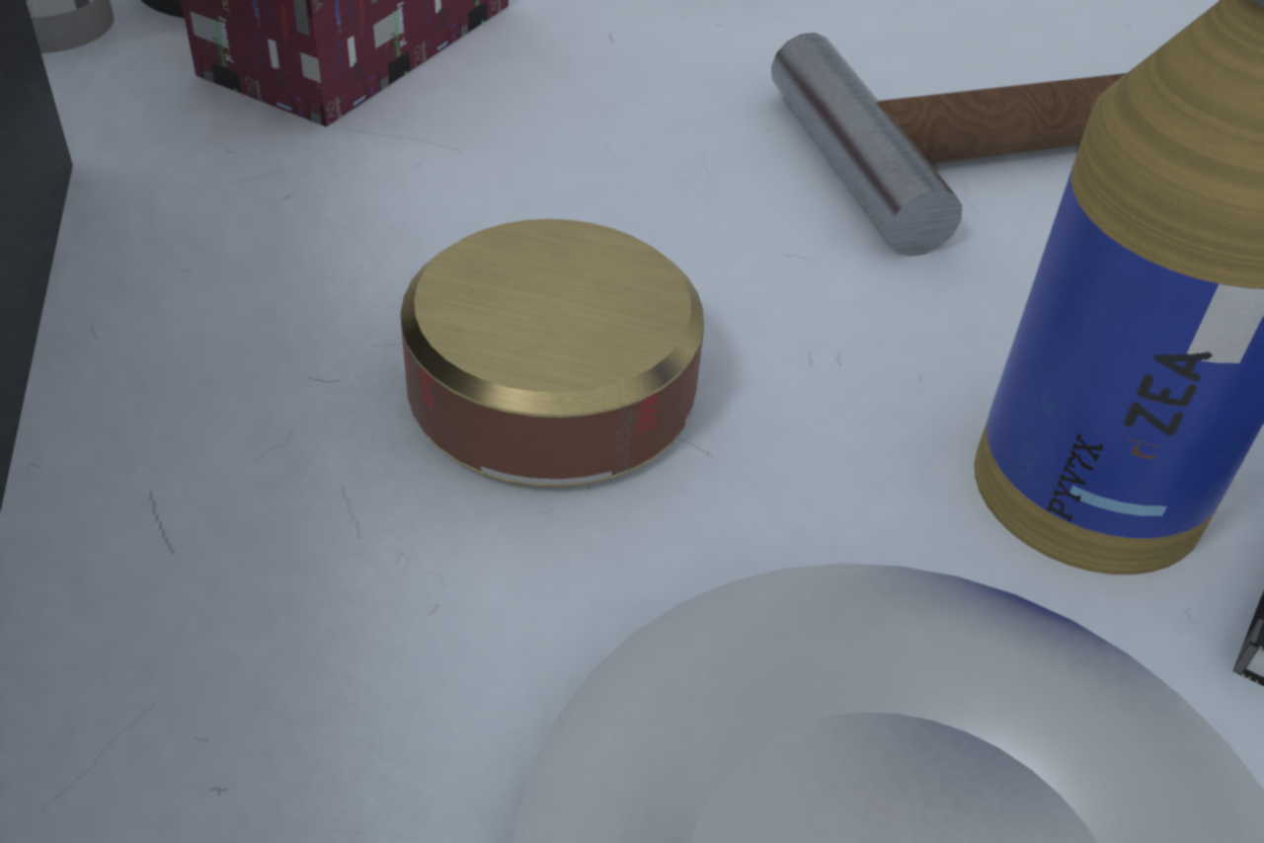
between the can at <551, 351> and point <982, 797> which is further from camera The can at <551, 351>
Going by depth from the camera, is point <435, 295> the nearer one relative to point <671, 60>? Yes
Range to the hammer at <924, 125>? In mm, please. 467 mm
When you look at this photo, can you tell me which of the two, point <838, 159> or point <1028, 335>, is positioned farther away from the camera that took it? Point <838, 159>
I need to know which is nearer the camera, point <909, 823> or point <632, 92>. Point <909, 823>
